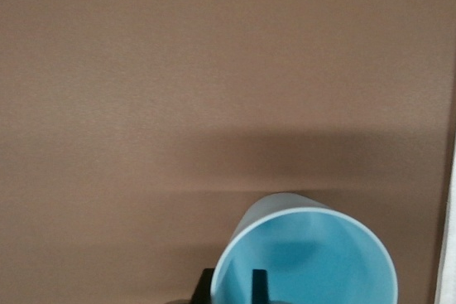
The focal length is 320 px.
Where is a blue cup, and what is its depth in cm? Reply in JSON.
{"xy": [326, 262], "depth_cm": 19.6}
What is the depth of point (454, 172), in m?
0.21
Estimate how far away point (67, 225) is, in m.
0.20
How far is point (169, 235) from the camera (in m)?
0.21
